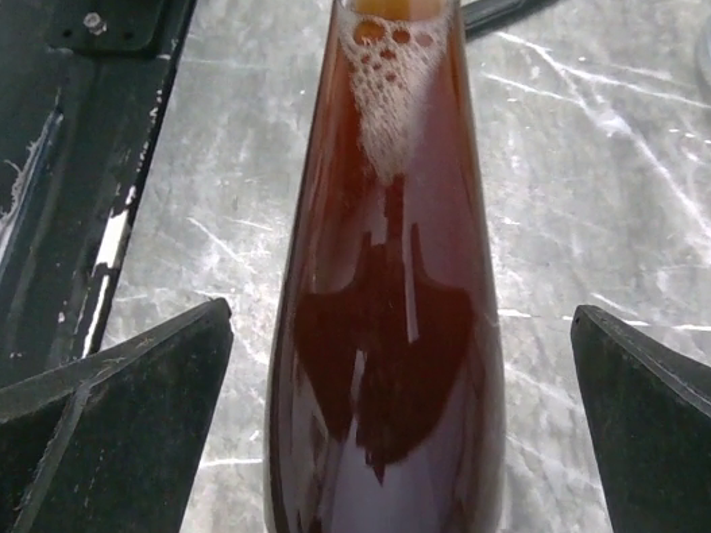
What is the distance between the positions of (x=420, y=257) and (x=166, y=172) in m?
0.25

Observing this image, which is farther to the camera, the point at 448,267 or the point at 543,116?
the point at 543,116

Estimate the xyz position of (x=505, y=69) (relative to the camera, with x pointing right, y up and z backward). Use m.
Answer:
(0.088, 0.116, -0.332)

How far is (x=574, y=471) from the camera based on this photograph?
0.26 meters

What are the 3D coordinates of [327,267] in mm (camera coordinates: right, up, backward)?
(-6, 0, -142)

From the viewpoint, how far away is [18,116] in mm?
369

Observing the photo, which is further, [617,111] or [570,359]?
[617,111]

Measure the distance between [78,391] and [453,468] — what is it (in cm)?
9.8

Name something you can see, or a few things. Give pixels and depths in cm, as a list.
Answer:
- bottle [385, 329]: 14.0 cm

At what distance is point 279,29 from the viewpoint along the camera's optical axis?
0.37 meters

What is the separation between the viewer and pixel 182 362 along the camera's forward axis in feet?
0.42

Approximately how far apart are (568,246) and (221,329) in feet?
0.67

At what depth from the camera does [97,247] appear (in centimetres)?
33.6

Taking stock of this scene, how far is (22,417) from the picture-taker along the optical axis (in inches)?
3.28

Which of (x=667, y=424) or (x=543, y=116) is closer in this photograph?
(x=667, y=424)

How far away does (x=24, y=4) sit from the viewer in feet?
1.31

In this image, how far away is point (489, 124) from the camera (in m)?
0.32

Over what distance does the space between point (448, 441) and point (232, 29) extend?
0.31m
